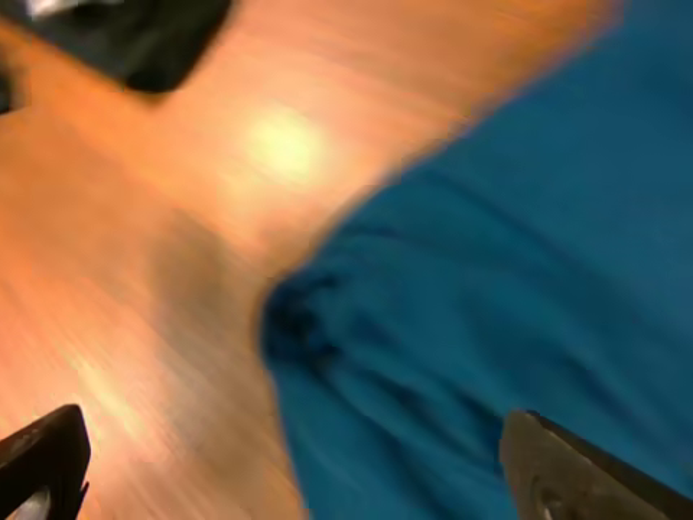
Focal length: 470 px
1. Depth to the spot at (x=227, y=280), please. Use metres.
About 0.315 metres
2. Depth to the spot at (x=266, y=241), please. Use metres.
About 0.313 metres
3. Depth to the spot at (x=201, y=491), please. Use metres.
About 0.290 metres
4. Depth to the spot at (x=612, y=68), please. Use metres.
About 0.263 metres
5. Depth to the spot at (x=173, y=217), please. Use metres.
About 0.340 metres
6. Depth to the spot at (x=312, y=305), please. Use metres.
About 0.268 metres
